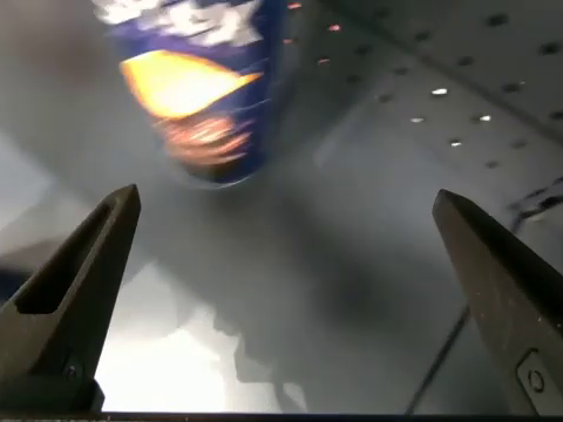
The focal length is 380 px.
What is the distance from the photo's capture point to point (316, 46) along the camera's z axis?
254mm

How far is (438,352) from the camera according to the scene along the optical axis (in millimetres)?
219

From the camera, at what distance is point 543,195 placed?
22.4 cm

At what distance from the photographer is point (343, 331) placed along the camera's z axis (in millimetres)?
219

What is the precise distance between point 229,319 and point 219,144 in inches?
3.84

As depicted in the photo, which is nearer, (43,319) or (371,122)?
(43,319)

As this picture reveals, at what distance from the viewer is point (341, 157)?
25.8 cm

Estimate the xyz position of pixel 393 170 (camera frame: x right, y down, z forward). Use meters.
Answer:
(0.074, -0.027, 0.257)

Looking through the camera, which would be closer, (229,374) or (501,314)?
(501,314)

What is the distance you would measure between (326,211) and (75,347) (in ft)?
0.598

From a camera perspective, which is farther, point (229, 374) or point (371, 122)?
point (371, 122)

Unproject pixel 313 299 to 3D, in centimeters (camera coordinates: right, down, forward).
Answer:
(1.9, 5.1, 22.3)

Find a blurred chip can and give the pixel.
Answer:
[199, 95]

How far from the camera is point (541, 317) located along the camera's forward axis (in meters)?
0.076

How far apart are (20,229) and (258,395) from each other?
17.2 centimetres

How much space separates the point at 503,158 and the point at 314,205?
110mm

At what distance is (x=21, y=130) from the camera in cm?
24.8

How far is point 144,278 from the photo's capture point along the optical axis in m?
0.220
